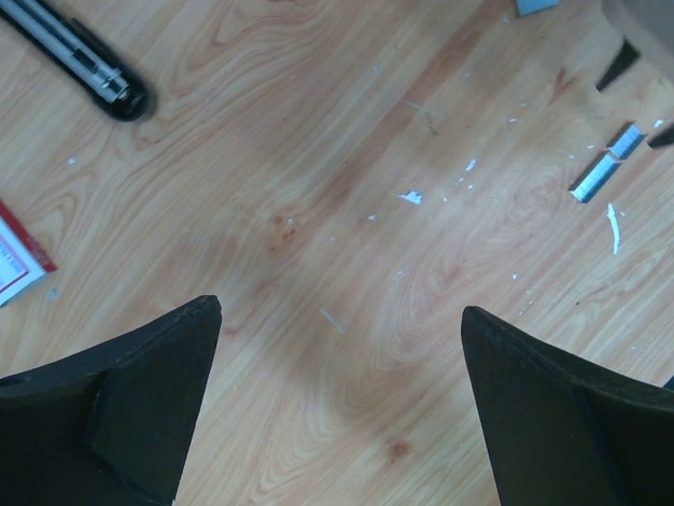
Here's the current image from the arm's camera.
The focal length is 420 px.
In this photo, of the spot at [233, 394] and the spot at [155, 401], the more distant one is the spot at [233, 394].
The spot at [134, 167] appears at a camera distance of 0.254 m.
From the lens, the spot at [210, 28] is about 0.246 m away.
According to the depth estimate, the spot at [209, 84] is 0.250 m from the camera.
